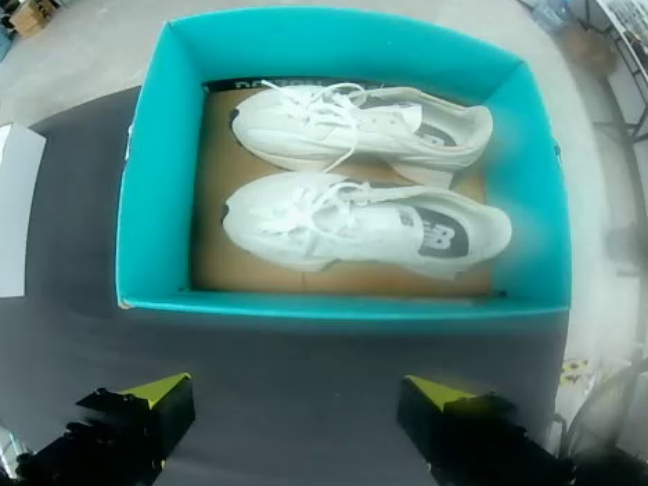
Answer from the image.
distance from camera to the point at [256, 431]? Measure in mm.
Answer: 319
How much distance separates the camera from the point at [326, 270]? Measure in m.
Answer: 0.337
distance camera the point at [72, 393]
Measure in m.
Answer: 0.292
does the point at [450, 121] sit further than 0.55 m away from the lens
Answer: No.
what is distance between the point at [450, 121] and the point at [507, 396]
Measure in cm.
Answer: 41.2
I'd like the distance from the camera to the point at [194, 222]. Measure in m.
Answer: 0.329
